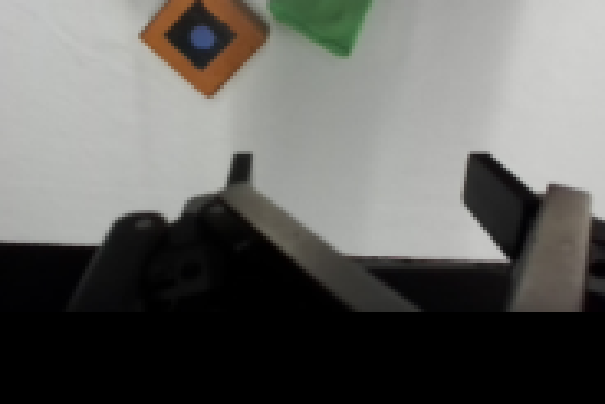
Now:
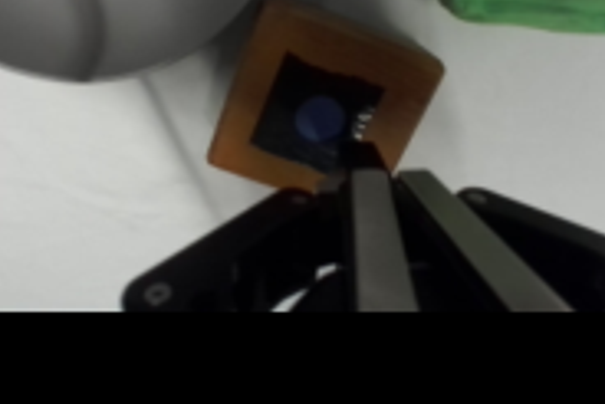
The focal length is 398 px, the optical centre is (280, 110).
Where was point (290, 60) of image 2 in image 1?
[198, 2]
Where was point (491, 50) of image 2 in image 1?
[301, 44]
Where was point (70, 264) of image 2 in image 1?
[33, 69]
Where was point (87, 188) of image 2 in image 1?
[63, 28]
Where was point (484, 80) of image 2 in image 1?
[294, 57]
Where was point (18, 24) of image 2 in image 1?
out of view
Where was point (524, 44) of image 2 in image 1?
[317, 47]
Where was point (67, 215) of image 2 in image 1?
[44, 39]
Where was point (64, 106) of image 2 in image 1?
out of view
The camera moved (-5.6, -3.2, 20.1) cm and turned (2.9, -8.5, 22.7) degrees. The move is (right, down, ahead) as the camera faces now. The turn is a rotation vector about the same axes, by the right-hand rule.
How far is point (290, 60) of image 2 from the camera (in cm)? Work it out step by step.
In image 1: (198, 2)
Lens distortion: small
With the camera's turn undone = (198, 2) rotated by (-2.9, 8.5, -22.7) degrees = (227, 52)
Disparity in x = 227 − 290 = -63 px
Pixels from centre = 227 − 280 = -53 px
Depth = (focal length × move right − pixels from centre × move ahead) ÷ disparity = (398 × (-5.6) − (-53) × 20.1) ÷ (-63) = (-2228.8 − (-1065.3)) ÷ (-63) = -1163.5 ÷ (-63) = 18.5 cm
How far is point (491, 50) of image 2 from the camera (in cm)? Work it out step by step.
In image 1: (301, 44)
Lens distortion: small
With the camera's turn undone = (301, 44) rotated by (-2.9, 8.5, -22.7) degrees = (336, 49)
Disparity in x = 336 − 491 = -155 px
Pixels from centre = 336 − 280 = 56 px
Depth = (focal length × move right − pixels from centre × move ahead) ÷ disparity = (398 × (-5.6) − 56 × 20.1) ÷ (-155) = (-2228.8 − 1125.6) ÷ (-155) = -3354.4 ÷ (-155) = 21.6 cm
